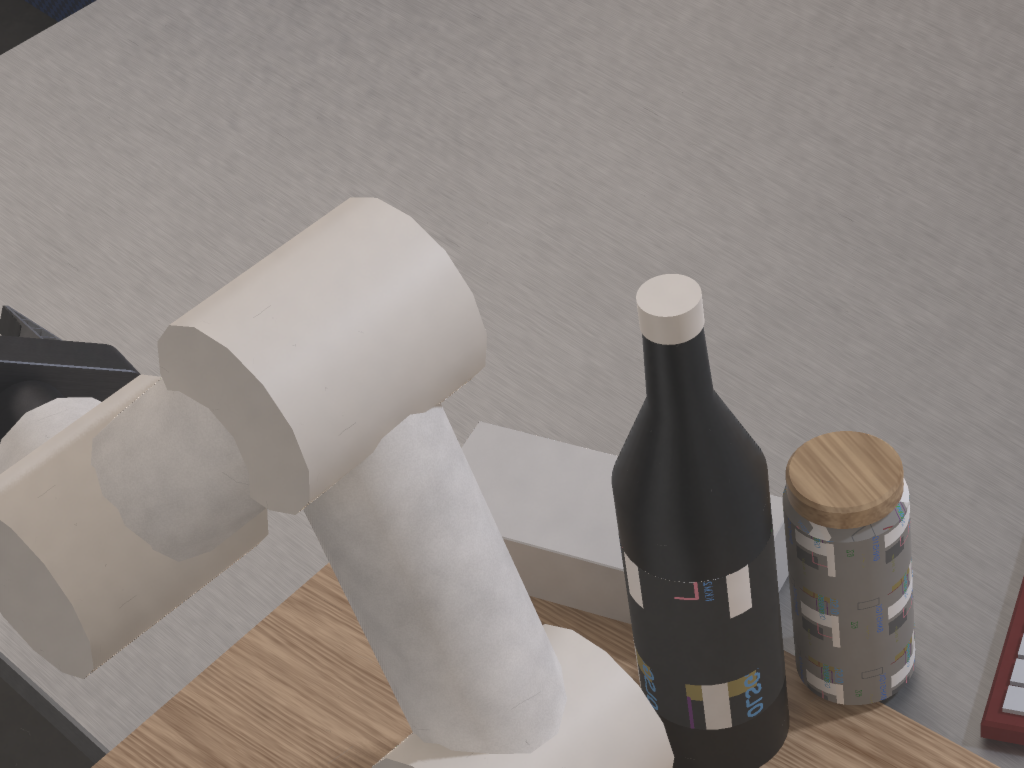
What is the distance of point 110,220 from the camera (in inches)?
71.92

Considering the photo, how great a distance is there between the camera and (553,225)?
1763 millimetres

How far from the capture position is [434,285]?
1162 millimetres

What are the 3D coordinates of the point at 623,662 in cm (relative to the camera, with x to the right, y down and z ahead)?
(6.1, 15.2, 147.6)

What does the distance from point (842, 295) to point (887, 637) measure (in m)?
0.337

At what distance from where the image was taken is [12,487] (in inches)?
47.57

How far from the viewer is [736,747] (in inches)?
54.83

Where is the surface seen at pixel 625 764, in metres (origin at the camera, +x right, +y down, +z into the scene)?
(0.053, 0.177, 1.259)

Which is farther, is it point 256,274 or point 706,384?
point 706,384

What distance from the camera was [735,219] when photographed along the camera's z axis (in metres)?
1.744

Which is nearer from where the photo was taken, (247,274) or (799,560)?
(247,274)

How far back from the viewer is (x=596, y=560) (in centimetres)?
147.4

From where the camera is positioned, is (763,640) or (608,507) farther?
(608,507)

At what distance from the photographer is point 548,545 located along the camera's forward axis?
58.54 inches

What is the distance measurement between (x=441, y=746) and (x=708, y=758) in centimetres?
20.8

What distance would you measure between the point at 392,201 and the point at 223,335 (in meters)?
0.684

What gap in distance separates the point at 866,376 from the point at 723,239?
16.1 centimetres
